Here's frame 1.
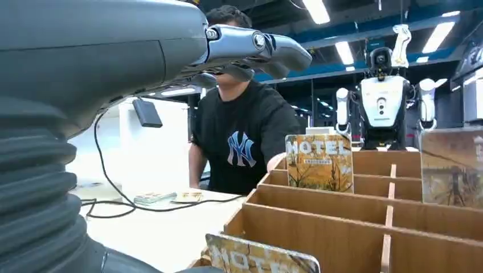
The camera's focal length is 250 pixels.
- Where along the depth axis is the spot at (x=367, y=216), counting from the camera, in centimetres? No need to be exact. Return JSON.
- {"value_cm": 12}
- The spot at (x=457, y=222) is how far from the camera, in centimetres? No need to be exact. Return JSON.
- {"value_cm": 10}
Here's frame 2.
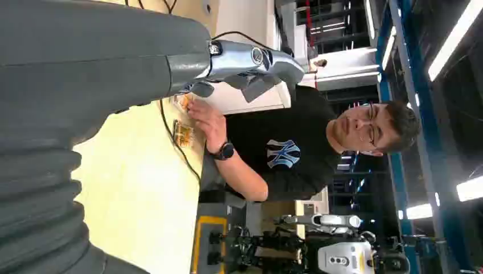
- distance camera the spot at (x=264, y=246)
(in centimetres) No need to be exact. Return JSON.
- {"value_cm": 118}
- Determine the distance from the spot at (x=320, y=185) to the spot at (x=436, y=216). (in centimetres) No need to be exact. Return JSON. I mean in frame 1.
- {"value_cm": 6}
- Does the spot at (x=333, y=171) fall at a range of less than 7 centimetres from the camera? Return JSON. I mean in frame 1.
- {"value": false}
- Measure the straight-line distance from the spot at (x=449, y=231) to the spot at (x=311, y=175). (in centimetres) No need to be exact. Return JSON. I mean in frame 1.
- {"value_cm": 7}
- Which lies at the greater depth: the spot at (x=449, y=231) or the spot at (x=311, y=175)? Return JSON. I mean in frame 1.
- {"value": "spot at (x=311, y=175)"}
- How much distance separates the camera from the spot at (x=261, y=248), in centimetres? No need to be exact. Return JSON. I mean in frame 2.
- {"value_cm": 119}
